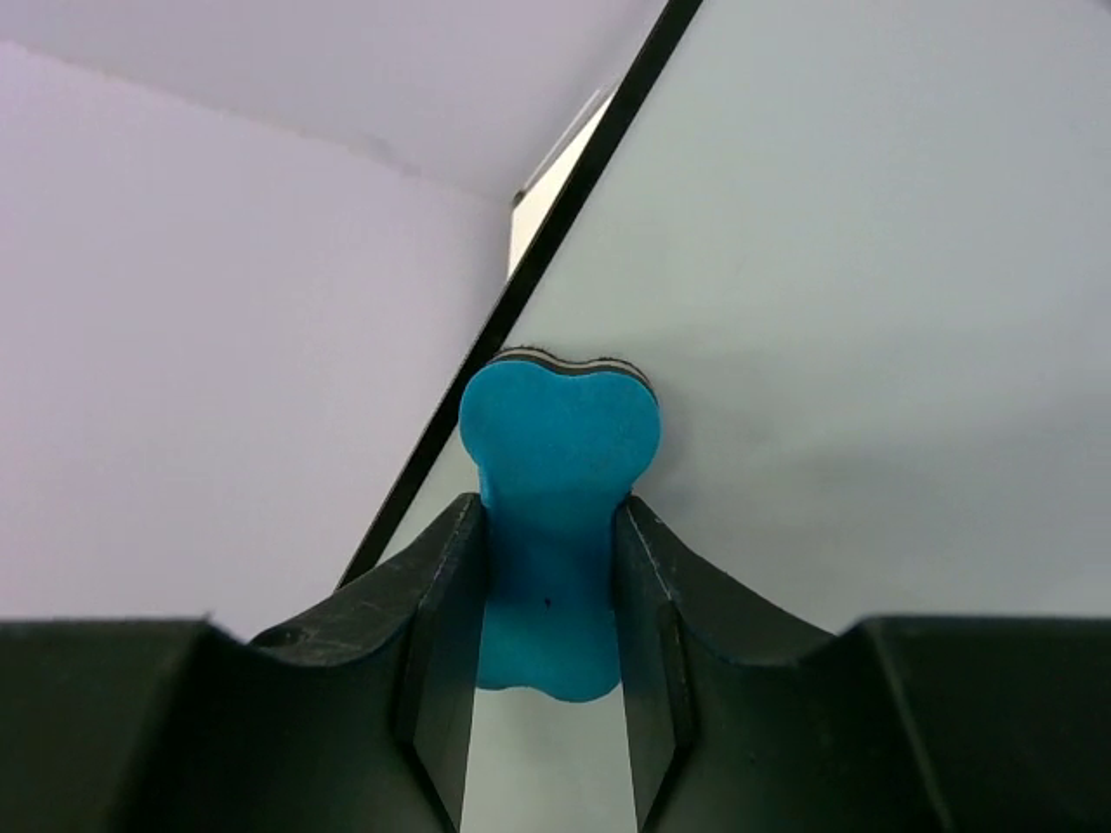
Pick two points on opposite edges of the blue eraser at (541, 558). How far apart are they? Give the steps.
True span ≈ 7.0 cm
Opposite edges: (525, 686), (568, 363)
Span in pixels = √((568 - 525)² + (686 - 363)²) = 326 px
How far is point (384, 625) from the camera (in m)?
0.08
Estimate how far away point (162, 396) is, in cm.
63.7
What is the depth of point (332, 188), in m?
0.77
